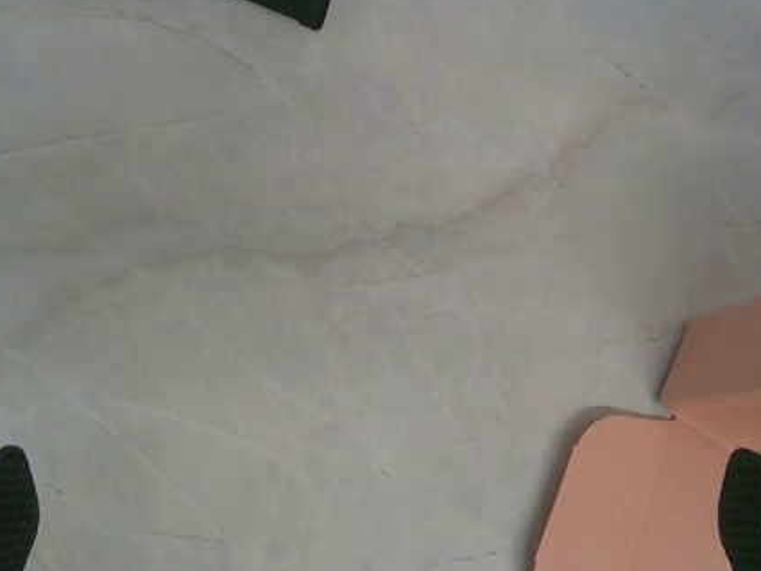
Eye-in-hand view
The Euclidean distance from the gripper fingertips to the paper box at pixel (650, 543) is 7.4 inches.
